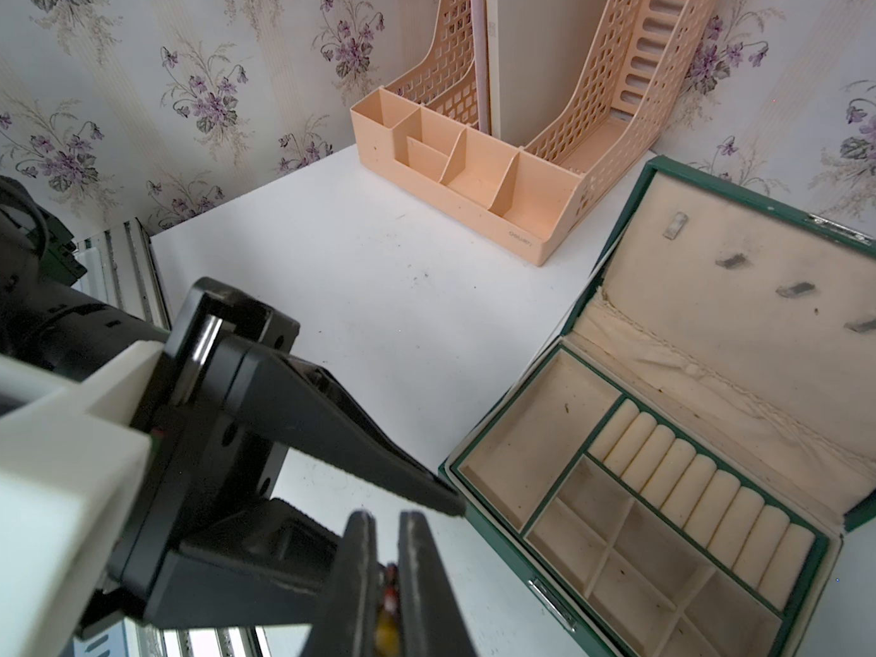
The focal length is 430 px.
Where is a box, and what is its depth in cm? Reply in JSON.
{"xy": [751, 390], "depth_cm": 32.9}
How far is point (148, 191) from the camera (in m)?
0.65
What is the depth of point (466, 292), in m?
0.52
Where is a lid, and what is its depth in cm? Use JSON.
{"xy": [806, 335], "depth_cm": 29.5}
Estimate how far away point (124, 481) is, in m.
0.07
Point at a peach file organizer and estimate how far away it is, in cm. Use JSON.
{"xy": [520, 192], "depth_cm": 55.4}
